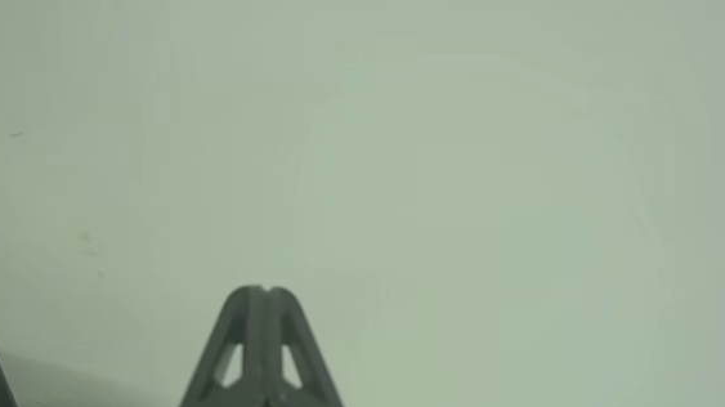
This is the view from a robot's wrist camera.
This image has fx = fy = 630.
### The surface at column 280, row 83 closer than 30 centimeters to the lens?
No

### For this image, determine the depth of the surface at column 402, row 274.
Approximately 68.6 centimeters

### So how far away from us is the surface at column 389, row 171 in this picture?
Approximately 63.9 centimeters

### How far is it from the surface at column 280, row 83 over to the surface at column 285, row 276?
Approximately 20.3 centimeters

